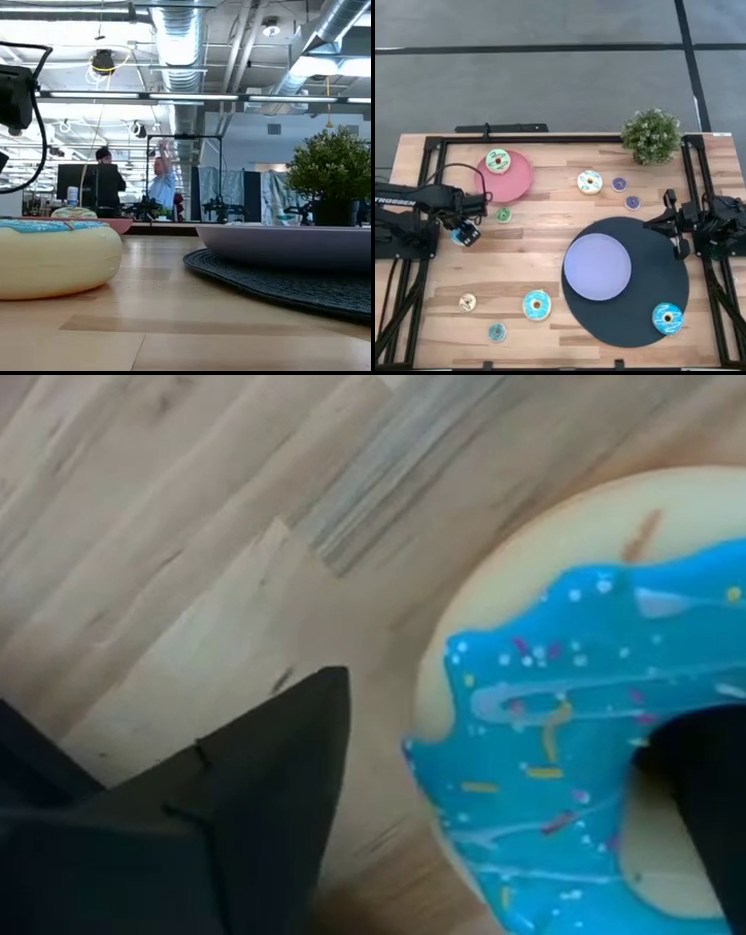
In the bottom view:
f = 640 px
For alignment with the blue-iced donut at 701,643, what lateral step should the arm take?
Around 2.2 centimetres to the right.

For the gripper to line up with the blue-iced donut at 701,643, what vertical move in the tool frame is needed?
Go 2.1 centimetres up.

